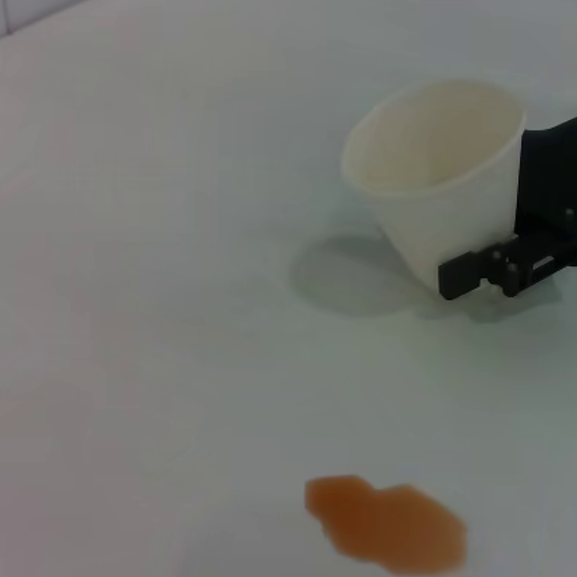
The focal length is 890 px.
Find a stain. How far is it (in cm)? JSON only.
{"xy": [396, 529], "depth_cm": 31.7}
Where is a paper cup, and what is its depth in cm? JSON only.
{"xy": [431, 158], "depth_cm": 41.6}
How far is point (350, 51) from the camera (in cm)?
64.4
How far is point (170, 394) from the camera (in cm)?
34.9
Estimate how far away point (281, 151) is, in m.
0.51
